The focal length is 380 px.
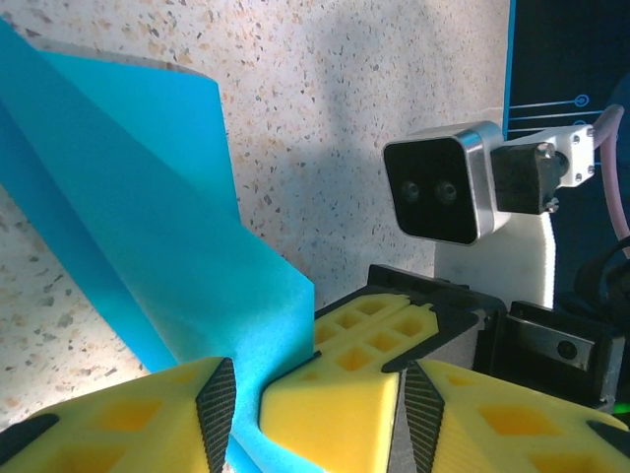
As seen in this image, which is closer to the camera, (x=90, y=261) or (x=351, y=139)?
(x=90, y=261)

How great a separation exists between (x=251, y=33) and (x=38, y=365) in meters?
0.128

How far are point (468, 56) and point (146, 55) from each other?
35.7 centimetres

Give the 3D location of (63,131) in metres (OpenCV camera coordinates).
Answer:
(-0.057, -0.024, 0.086)

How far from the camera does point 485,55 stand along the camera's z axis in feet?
1.429

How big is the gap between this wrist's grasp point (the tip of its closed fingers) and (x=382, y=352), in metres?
0.029

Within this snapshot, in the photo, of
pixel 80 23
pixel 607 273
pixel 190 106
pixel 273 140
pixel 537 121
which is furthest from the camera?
pixel 537 121

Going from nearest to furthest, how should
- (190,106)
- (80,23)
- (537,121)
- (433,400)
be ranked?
(433,400) → (80,23) → (190,106) → (537,121)

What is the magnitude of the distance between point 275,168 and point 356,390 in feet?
0.313

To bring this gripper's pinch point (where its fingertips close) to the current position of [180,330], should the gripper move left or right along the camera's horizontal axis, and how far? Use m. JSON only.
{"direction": "left", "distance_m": 0.037}

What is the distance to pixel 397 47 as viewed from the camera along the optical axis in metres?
0.246

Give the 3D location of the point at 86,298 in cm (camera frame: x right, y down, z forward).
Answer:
(-6.2, 1.7, 10.3)

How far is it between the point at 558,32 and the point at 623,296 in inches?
21.13

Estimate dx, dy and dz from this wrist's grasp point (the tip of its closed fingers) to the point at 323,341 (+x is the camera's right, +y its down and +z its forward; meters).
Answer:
(0.002, 0.001, 0.034)

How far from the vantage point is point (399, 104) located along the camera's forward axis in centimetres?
25.6

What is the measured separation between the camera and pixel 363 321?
0.133 metres

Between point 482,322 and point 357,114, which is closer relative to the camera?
point 482,322

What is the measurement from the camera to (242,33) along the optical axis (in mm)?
140

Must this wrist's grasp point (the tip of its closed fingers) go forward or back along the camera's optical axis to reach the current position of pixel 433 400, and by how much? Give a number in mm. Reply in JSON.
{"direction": "back", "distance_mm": 20}

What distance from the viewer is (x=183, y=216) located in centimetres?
9.6

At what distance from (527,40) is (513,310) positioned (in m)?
0.576

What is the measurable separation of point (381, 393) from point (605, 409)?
0.249 ft

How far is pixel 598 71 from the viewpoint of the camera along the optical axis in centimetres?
53.2

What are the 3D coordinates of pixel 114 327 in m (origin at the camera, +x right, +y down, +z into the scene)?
(-0.057, 0.026, 0.108)

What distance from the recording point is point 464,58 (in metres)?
0.369

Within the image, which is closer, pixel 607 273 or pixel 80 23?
pixel 80 23

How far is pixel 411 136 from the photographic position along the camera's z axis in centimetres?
15.1
